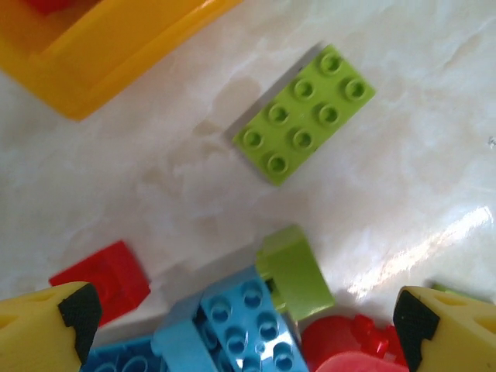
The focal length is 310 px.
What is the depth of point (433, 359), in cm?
7.6
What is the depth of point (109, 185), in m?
0.160
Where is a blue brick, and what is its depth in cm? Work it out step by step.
Position in the image: (253, 335)
Opposite edges: (222, 347), (281, 317)
Apparent size = √((281 − 222)² + (347 − 317)²) = 66 px
True size ≈ 3.1 cm
Depth = focal length × true size / apparent size = 310 × 3.1 / 66 = 14.6 cm
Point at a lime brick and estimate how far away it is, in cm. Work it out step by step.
Position in the image: (328, 91)
Opposite edges: (254, 163), (353, 68)
Apparent size = √((353 − 254)² + (163 − 68)²) = 137 px
True size ≈ 6.3 cm
Depth = focal length × true size / apparent size = 310 × 6.3 / 137 = 14.3 cm
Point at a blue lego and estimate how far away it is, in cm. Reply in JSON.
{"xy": [132, 356], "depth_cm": 15.0}
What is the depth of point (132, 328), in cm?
16.4
